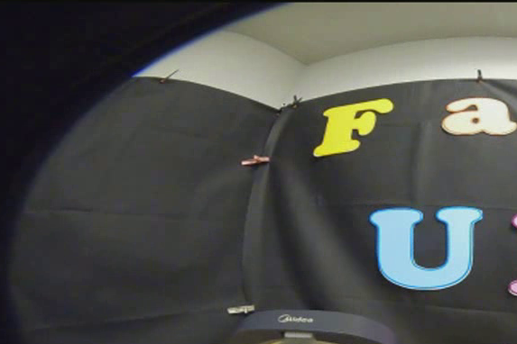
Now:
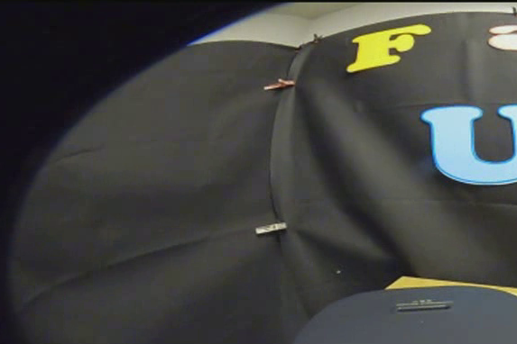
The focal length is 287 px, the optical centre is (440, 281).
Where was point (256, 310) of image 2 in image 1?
out of view
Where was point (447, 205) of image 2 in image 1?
[389, 305]
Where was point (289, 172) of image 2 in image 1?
[259, 258]
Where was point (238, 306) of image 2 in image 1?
out of view
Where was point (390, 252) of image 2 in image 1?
hidden
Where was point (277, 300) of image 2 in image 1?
out of view
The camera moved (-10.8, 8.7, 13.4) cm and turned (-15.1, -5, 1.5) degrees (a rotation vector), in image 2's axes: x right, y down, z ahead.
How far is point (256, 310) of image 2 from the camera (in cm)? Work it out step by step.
In image 1: out of view, so can't triangulate
Estimated depth ≈ 87.9 cm
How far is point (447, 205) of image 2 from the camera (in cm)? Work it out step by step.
In image 1: (389, 305)
Lens distortion: too large to triangulate
Estimated depth ≈ 76.0 cm
